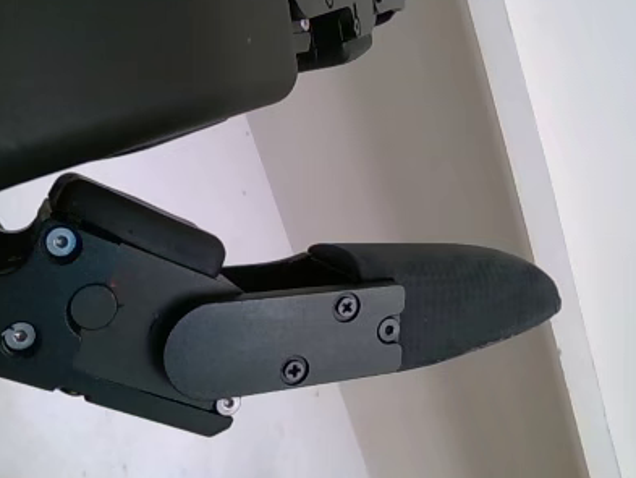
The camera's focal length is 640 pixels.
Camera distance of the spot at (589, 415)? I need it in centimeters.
The camera is 54 cm from the spot at (589, 415).
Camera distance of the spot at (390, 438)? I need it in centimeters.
The camera is 60 cm from the spot at (390, 438).
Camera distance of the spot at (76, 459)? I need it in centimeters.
The camera is 22 cm from the spot at (76, 459).
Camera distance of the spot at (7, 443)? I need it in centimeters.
The camera is 19 cm from the spot at (7, 443).
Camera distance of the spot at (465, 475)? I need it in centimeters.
The camera is 60 cm from the spot at (465, 475).
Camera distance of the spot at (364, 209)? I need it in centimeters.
The camera is 55 cm from the spot at (364, 209).
